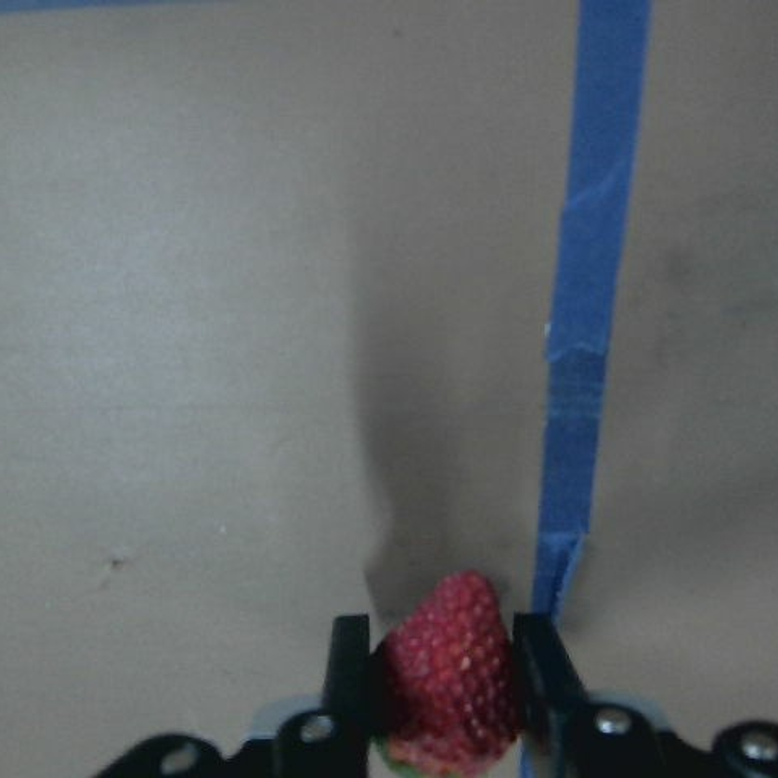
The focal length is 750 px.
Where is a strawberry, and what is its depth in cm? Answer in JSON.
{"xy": [453, 717], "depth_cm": 13.5}
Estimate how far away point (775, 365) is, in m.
0.132
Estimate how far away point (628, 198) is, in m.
0.120
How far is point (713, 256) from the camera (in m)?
0.124
